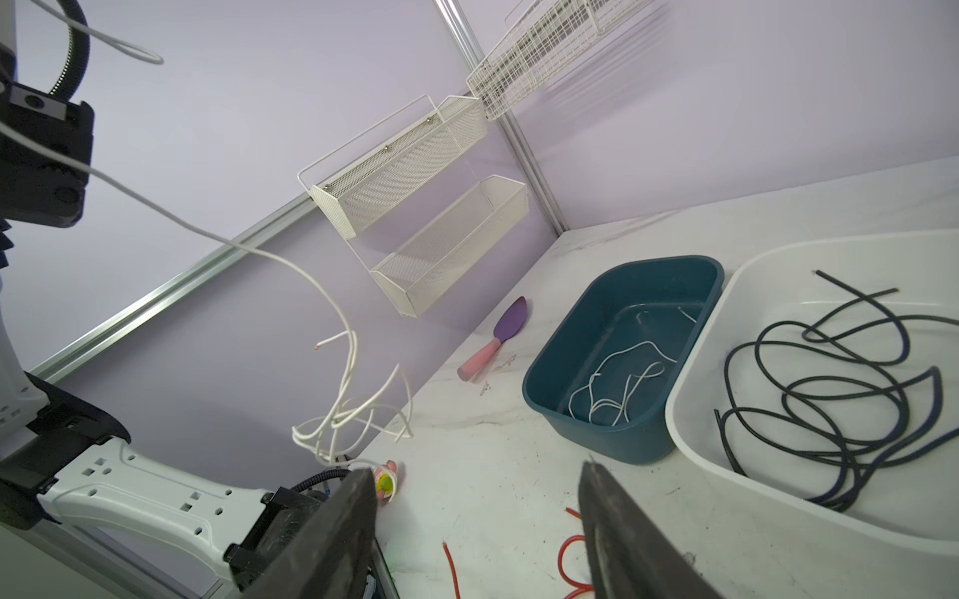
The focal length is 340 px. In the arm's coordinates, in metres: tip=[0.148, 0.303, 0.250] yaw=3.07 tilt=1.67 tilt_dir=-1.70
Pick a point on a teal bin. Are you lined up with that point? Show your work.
Teal bin: at (627, 310)
Spot straight below the gripper: below the image
Offset right in the image ≈ 0.123 m
Offset up in the image ≈ 0.370 m
Image right, in the arm's axes = (cos(yaw), sin(yaw)) = (cos(3.07), sin(3.07)) = (-0.997, 0.072)
Image up, in the arm's axes = (-sin(yaw), cos(yaw)) = (-0.072, -0.997)
Move = offset right × image right + offset up × image up = 0.123 × (-0.997, 0.072) + 0.370 × (-0.072, -0.997) = (-0.149, -0.360) m
Goal = tip + move = (0.148, 0.303) + (-0.149, -0.360) = (-0.001, -0.057) m
Length of the move = √((-0.149)² + (-0.360)²) = 0.390 m
Lined up (within 0.02 m)? 0.390 ≥ 0.02, so no
